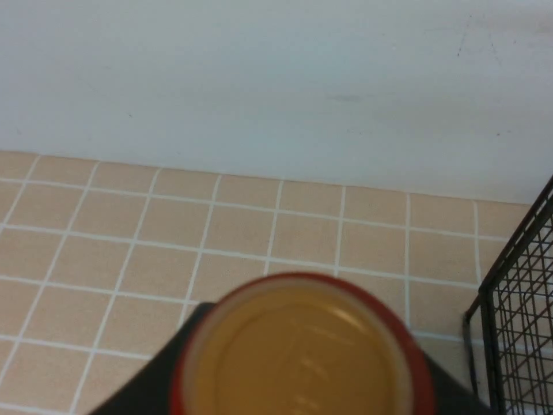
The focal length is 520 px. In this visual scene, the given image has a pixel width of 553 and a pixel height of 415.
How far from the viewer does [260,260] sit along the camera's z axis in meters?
0.366

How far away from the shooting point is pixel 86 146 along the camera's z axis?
40.6cm

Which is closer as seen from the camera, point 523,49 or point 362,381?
point 362,381

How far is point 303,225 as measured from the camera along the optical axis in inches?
15.14

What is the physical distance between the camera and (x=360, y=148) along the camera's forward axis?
37.2 centimetres

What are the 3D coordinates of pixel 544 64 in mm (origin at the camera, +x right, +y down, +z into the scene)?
(154, -82, 300)

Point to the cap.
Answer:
(300, 351)

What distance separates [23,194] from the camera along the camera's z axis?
0.399 metres

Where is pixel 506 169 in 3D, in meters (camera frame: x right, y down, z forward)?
(0.164, -0.027, 0.372)

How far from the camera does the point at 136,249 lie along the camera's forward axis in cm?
37.0

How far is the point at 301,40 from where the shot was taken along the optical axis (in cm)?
30.6

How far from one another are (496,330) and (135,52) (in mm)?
272

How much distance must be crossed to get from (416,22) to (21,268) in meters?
0.299

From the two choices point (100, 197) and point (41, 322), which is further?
point (100, 197)

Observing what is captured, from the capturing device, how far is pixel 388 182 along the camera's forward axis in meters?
0.398

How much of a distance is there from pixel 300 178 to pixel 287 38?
0.412 ft

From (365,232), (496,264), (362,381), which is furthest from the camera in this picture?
(365,232)

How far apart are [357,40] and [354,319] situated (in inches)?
10.17
